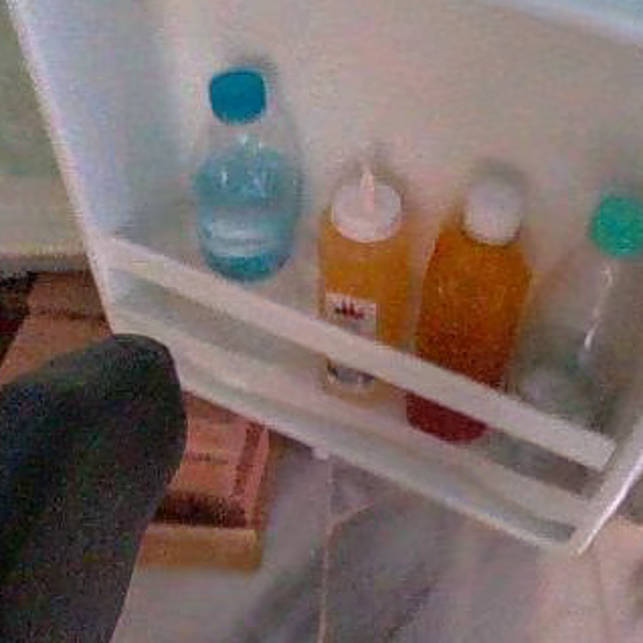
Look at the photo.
Input: How wide does the hand have to open to take the small bottle @ x=249, y=172?
Output: approx. 0.055 metres
